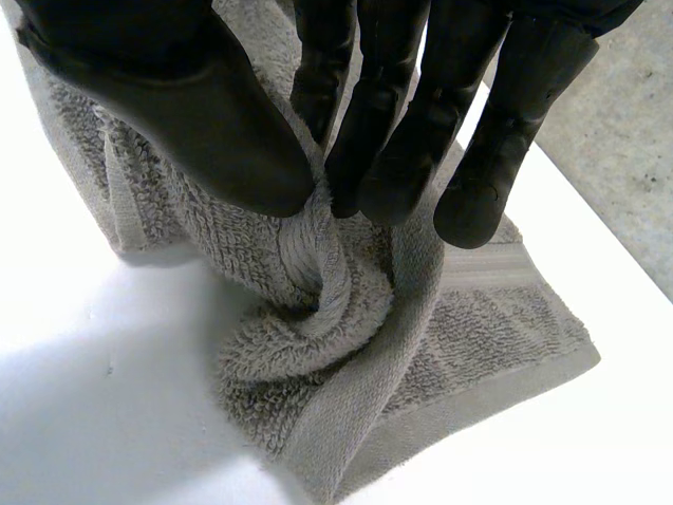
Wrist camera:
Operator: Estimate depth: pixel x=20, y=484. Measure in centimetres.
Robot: 10.2 cm from the camera.
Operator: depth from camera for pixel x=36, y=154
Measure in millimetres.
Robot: Roughly 151 mm.
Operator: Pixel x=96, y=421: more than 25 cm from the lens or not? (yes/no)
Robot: no
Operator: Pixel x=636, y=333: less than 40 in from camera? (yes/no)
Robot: yes
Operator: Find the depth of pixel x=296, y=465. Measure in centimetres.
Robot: I'd estimate 13.7 cm.
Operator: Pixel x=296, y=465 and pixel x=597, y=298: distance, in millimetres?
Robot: Best guess: 358 mm.
